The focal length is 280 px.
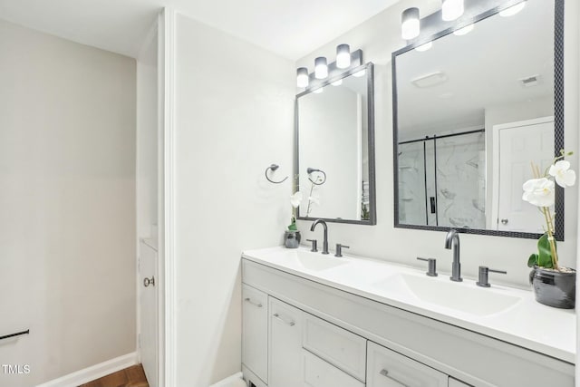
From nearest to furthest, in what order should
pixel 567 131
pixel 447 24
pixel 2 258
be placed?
pixel 567 131, pixel 447 24, pixel 2 258

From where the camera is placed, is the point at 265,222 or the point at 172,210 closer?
the point at 172,210

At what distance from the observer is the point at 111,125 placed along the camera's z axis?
2076mm

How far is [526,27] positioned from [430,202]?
0.83m

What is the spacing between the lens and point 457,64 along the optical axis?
4.46 ft

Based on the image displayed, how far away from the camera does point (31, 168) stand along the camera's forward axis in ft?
5.80

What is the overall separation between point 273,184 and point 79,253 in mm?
1442

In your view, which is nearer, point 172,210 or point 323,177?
point 172,210

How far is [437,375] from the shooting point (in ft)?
3.00

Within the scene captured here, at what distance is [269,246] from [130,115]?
4.87ft

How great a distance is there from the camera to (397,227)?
156 centimetres

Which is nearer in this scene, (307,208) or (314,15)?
(314,15)

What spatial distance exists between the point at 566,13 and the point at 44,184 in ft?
9.31

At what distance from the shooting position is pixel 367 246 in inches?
67.4

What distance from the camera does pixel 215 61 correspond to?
1792 mm

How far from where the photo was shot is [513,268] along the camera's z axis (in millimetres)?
1171

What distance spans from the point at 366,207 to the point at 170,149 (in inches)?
48.0

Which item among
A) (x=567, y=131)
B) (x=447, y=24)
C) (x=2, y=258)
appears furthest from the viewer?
(x=2, y=258)

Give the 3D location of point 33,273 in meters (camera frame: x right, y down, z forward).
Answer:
(-1.64, 0.51, 1.77)

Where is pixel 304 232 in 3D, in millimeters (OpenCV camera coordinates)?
(109, 302, 2141)

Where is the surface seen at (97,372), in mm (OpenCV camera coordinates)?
(-1376, 1283, 1978)

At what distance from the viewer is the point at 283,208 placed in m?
2.13

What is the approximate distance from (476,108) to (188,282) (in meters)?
1.79
